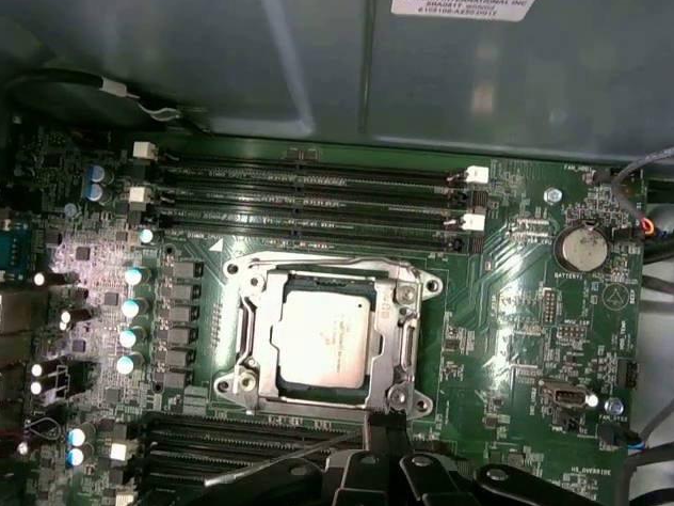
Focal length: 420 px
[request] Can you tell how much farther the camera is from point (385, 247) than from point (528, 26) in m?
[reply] 0.097
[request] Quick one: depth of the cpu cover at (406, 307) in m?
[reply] 0.191
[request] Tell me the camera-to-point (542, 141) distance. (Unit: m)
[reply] 0.179
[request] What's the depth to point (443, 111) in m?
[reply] 0.156
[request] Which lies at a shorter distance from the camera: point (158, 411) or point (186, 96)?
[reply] point (186, 96)
